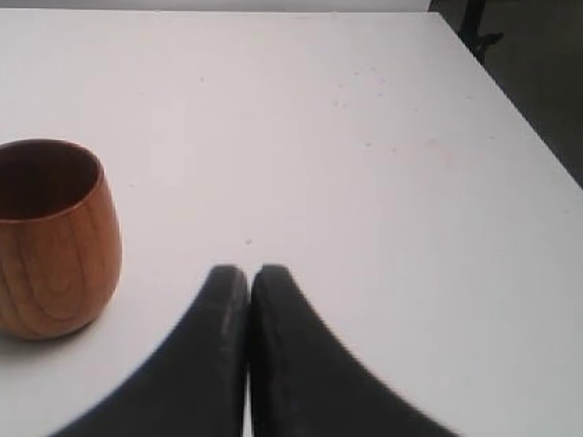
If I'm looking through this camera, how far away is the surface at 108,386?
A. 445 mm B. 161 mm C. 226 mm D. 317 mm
D

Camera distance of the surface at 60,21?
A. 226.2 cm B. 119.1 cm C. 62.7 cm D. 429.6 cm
C

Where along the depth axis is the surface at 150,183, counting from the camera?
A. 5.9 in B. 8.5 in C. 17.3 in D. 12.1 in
C

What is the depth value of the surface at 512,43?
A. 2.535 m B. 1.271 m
A

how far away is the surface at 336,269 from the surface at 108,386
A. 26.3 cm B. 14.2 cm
B

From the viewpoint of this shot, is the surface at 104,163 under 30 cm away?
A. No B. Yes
A

